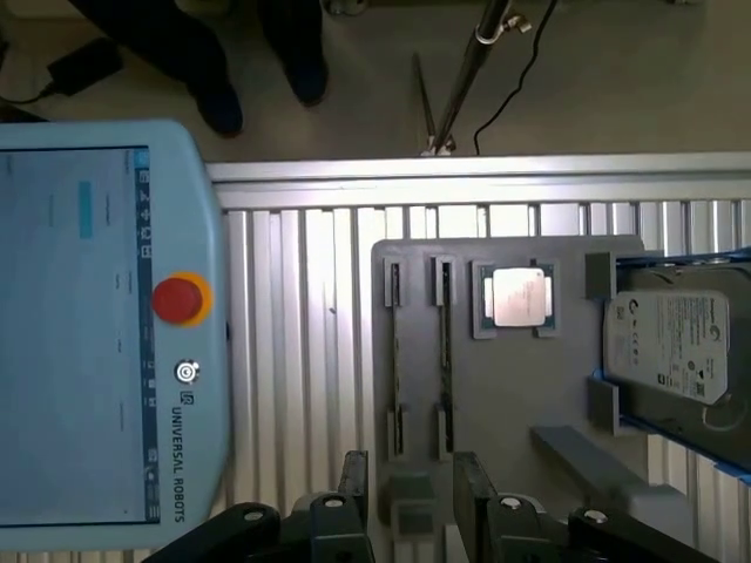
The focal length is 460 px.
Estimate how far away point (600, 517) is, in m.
0.096
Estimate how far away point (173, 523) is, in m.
0.314
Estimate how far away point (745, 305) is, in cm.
21.5
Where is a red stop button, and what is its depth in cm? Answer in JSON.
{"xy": [176, 299], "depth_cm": 29.2}
